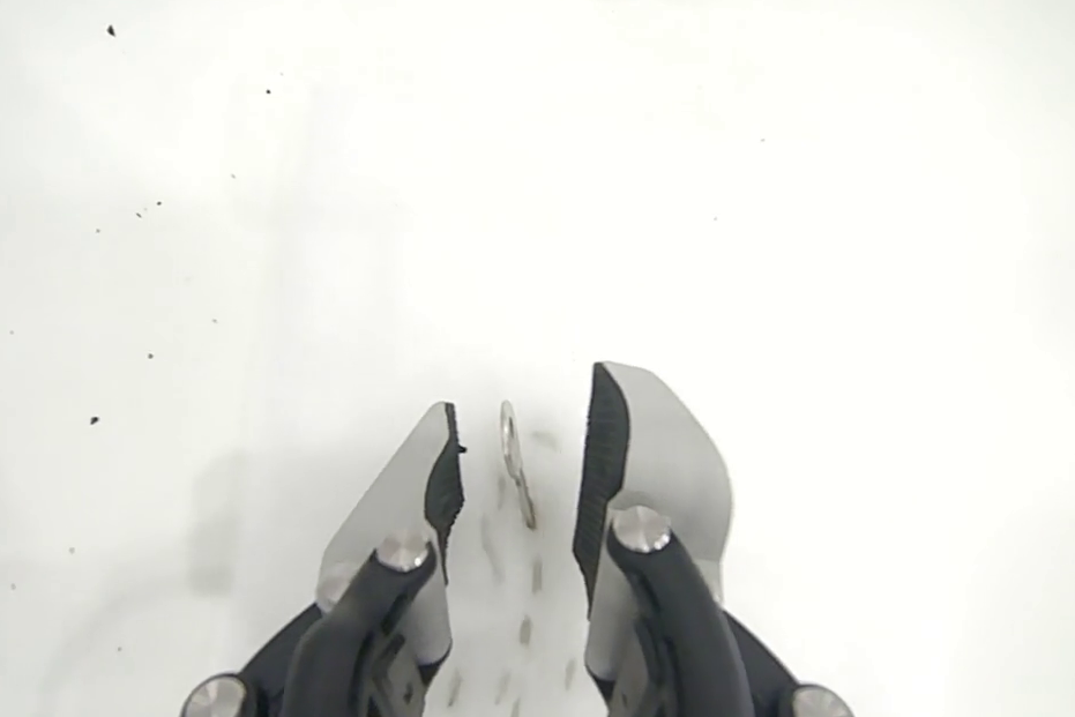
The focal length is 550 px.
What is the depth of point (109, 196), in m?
0.153
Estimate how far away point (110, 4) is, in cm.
16.2
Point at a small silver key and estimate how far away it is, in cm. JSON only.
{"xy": [517, 473], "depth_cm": 14.5}
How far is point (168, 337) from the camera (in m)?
0.148
